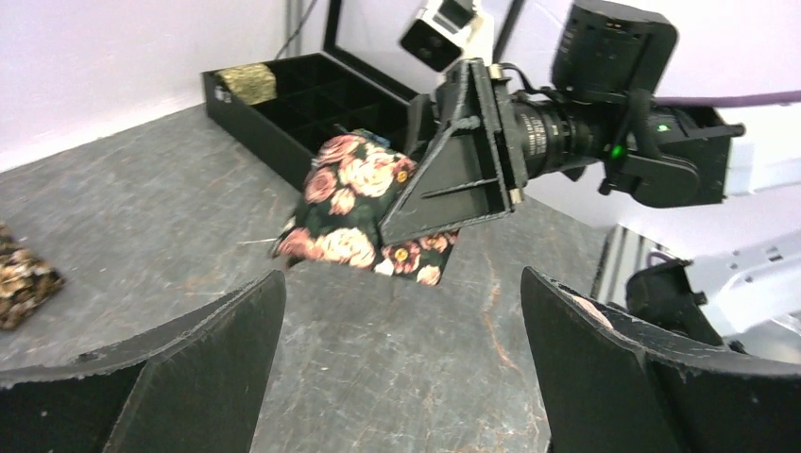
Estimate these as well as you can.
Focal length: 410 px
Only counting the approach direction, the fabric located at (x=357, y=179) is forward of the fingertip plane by 91 millimeters.
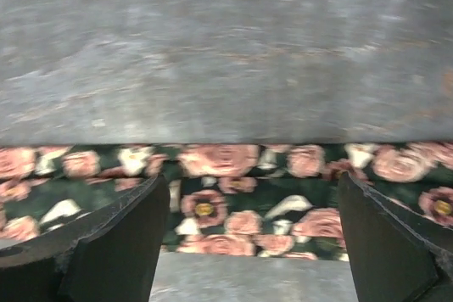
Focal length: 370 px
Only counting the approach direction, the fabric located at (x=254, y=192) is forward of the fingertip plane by 32 millimeters.
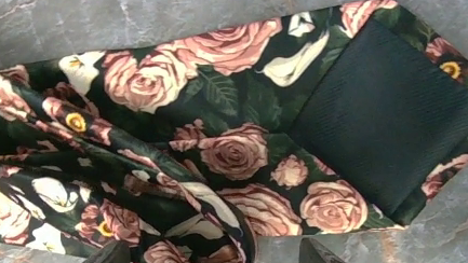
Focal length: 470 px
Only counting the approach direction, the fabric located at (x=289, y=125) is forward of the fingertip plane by 41 millimeters.
